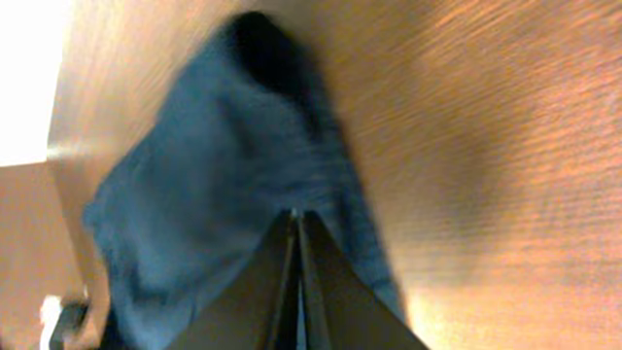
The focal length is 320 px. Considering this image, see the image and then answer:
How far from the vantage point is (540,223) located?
9.8cm

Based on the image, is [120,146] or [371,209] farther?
[120,146]

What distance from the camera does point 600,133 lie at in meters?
0.085

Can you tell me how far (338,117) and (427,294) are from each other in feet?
0.283

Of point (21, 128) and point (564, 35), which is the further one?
point (21, 128)

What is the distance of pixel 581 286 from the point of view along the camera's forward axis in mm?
94

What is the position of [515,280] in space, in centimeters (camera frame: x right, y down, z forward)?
(7.1, 3.6, 10.7)

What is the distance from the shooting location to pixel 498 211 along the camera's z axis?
0.350ft

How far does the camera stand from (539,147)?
95mm

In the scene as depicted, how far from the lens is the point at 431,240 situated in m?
0.126

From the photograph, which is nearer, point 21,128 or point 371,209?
point 371,209

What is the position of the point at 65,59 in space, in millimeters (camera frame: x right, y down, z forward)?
(-420, -197, 541)

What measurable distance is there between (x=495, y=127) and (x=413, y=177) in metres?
0.035

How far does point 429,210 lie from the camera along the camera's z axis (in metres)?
0.124

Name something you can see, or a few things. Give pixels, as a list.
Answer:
- shorts (215, 165)

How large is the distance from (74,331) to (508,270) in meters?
0.502

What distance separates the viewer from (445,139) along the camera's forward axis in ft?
0.376
